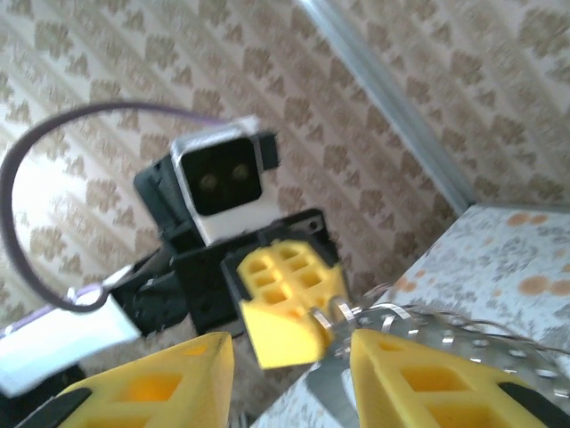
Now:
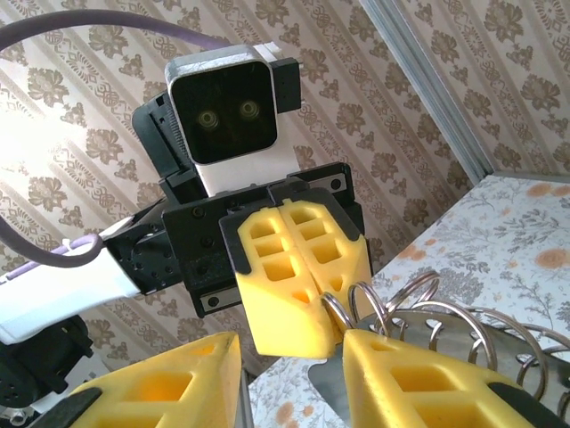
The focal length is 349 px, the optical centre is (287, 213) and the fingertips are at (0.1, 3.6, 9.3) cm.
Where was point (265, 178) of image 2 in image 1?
[254, 226]
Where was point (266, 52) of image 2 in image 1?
[250, 125]
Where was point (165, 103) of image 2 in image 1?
[162, 168]
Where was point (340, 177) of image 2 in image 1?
[317, 220]
